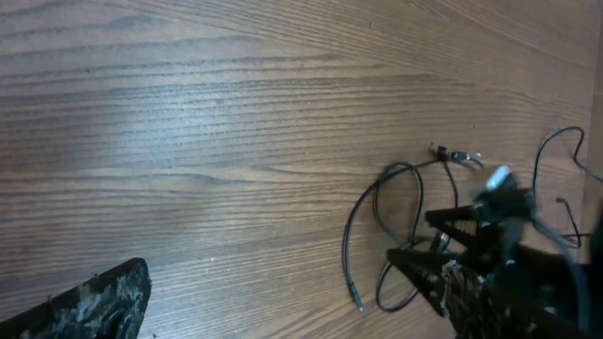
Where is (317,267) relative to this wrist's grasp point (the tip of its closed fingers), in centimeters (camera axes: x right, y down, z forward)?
(1.7, 7.5, 24.6)

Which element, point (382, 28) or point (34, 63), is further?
point (382, 28)

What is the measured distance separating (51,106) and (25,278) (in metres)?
0.121

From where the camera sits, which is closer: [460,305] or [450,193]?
[460,305]

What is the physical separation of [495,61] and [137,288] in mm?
579

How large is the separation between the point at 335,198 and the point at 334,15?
0.198m

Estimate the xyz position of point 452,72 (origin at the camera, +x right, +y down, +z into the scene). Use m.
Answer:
(0.216, -0.141, 0.437)

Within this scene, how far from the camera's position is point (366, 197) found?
0.369 metres

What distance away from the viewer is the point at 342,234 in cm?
35.6

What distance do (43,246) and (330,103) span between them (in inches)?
10.79

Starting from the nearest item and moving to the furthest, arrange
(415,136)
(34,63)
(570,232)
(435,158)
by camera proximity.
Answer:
1. (34,63)
2. (415,136)
3. (435,158)
4. (570,232)

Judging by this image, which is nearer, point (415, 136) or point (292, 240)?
point (292, 240)

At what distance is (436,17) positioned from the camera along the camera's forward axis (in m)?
0.410

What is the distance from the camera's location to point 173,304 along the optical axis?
264 millimetres

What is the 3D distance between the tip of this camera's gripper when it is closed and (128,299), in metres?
0.049

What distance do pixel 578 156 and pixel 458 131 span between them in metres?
0.476

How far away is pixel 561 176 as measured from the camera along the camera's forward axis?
66.4 cm

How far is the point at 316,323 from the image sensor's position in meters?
0.347

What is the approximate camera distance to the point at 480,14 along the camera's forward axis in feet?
1.518

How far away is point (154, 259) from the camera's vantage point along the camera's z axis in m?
0.253

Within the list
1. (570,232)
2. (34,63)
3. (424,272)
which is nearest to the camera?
(34,63)

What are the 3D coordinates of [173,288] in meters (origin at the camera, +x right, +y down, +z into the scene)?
(-0.111, 0.102, 0.263)

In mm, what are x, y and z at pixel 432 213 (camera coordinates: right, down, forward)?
(164, 55, 385)

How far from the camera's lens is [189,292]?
0.887 ft

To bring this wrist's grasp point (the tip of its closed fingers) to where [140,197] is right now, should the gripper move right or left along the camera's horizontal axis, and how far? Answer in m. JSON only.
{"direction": "left", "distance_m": 0.128}

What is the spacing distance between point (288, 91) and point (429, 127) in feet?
0.727

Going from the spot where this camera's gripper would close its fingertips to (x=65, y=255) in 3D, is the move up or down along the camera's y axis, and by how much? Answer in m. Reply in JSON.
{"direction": "down", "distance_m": 0.029}
